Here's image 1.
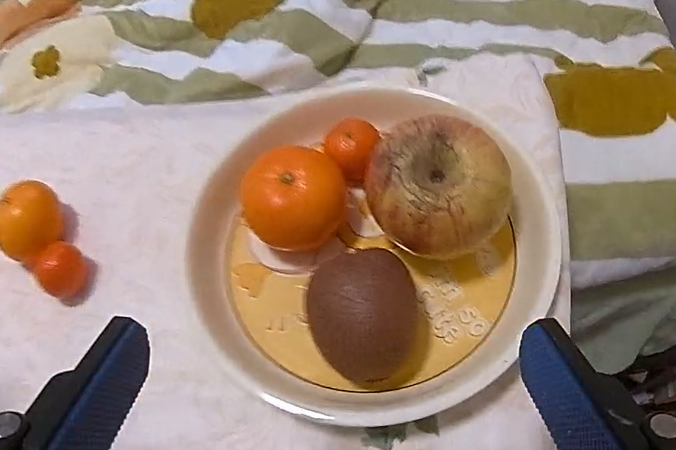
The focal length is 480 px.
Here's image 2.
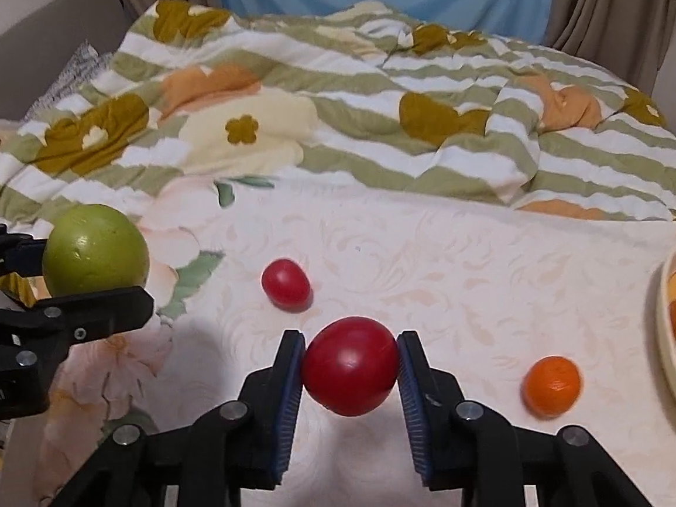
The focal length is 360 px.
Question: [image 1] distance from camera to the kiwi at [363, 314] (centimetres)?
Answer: Close to 20.2 centimeters.

